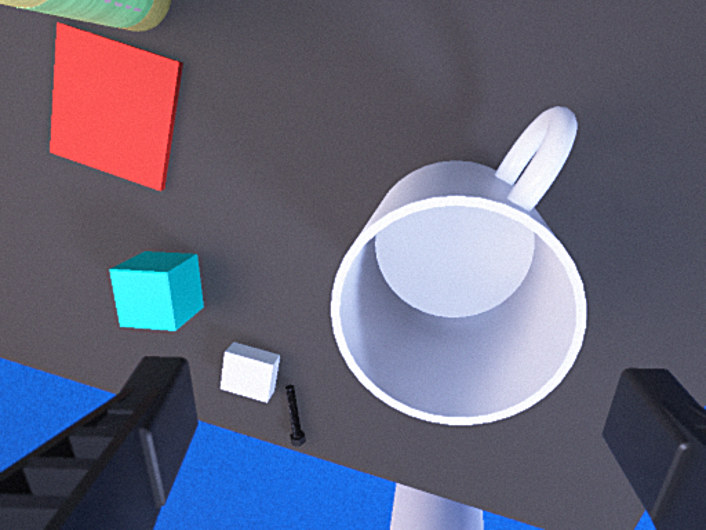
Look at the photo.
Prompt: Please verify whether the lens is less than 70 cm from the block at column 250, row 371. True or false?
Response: True

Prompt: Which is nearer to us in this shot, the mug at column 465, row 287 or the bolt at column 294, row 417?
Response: The mug

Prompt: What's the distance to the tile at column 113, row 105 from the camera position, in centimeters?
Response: About 27.2 cm

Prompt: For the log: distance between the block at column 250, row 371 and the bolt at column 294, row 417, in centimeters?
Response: About 4.4 cm

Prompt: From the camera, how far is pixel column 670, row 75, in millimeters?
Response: About 221 mm

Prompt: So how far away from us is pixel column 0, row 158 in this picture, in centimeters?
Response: About 30.2 cm

